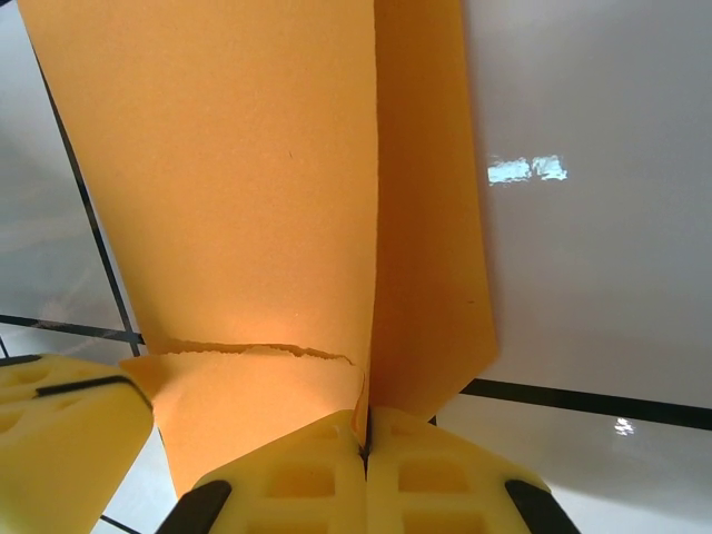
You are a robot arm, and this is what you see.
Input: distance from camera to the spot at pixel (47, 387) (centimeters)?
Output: It's roughly 11.0 cm from the lens.
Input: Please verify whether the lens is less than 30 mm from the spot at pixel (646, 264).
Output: no
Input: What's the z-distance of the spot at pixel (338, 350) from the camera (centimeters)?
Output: The spot at pixel (338, 350) sits about 9.7 cm away.
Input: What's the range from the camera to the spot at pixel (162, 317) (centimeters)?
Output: 12.5 cm.
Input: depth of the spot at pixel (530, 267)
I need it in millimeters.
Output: Depth: 74 mm.
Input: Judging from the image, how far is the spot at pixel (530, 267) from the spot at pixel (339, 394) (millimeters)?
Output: I get 52 mm.
